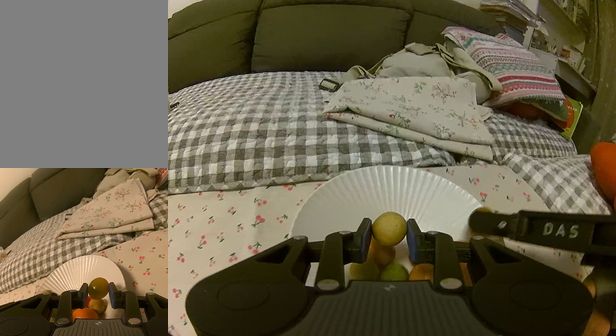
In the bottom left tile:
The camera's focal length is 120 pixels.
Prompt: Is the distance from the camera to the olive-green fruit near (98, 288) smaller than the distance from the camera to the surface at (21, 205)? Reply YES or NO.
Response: YES

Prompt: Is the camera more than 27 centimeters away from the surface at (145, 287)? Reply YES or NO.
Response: NO

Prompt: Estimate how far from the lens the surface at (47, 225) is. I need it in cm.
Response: Approx. 69.1 centimeters

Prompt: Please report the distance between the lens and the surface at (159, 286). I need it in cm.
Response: Approx. 16.8 centimeters

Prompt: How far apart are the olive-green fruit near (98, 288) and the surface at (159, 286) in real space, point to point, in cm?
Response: Approx. 11.6 centimeters

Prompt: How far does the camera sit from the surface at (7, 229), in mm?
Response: Approx. 930 millimeters

